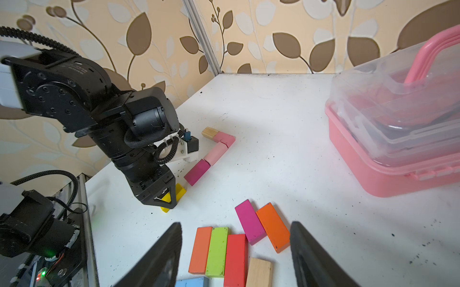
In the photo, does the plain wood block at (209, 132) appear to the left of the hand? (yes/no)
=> yes
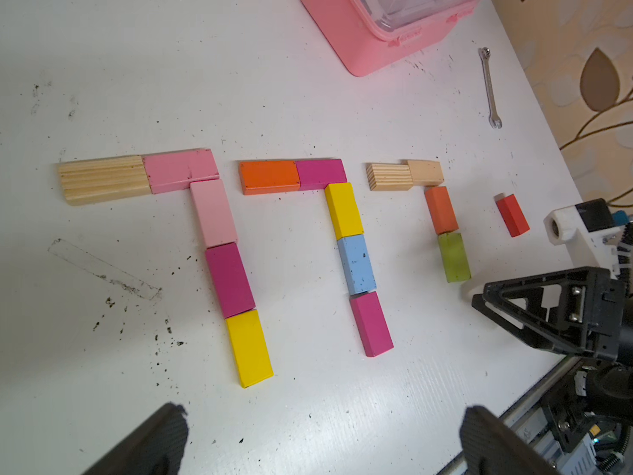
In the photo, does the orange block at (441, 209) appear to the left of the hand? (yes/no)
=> no
